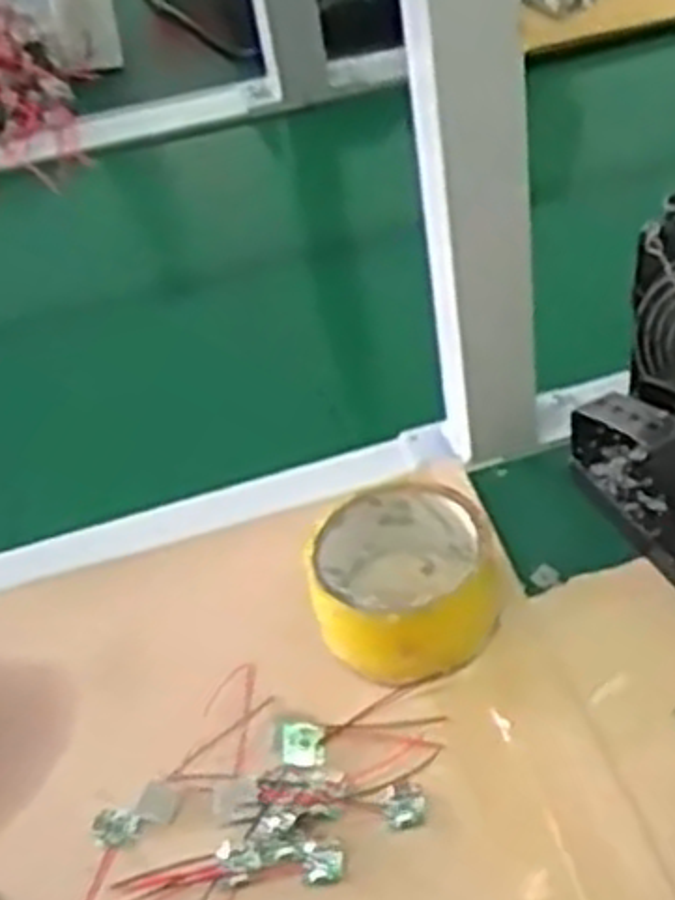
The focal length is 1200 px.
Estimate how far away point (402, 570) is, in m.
0.543
